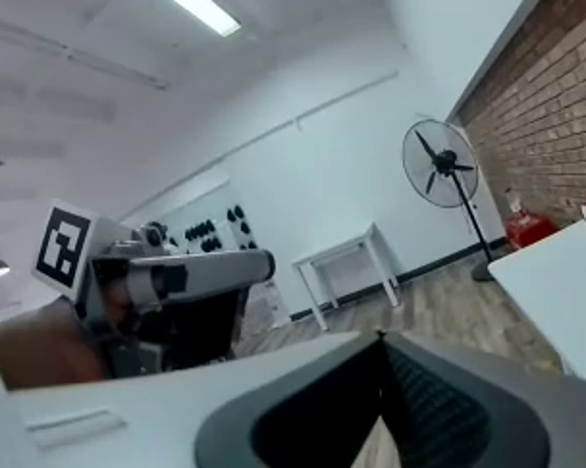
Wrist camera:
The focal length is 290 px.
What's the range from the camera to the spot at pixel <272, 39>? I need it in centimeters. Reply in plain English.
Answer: The spot at pixel <272, 39> appears at a camera distance of 305.6 centimeters.
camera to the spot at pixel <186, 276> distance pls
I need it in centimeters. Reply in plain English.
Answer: The z-distance from the camera to the spot at pixel <186, 276> is 21.8 centimeters.
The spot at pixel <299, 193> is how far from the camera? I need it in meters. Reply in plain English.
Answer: Measured from the camera, the spot at pixel <299, 193> is 3.285 meters away.
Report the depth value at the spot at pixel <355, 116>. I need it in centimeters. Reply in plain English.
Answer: The depth of the spot at pixel <355, 116> is 287.2 centimeters.
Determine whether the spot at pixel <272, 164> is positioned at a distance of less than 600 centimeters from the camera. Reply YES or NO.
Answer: YES
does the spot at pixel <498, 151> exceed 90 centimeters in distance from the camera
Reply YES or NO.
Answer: YES
